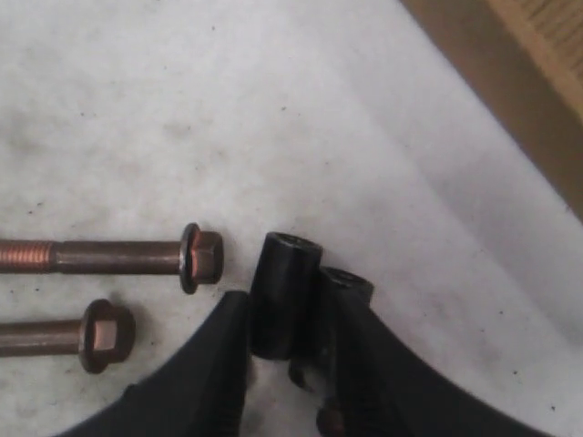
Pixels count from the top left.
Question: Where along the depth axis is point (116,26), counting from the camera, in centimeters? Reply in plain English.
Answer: Point (116,26) sits about 13.1 centimetres away.

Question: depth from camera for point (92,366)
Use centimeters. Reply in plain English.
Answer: 12.5 centimetres or so.

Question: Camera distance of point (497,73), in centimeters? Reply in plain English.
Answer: It's about 12.2 centimetres away.

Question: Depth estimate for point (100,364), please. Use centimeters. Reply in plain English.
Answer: Its depth is about 12.7 centimetres.

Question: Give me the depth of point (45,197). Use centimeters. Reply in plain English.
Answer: The depth is 13.3 centimetres.

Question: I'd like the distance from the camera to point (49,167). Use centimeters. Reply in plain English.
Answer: Point (49,167) sits about 13.3 centimetres away.

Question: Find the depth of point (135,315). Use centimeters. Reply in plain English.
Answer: 13.9 centimetres or so.

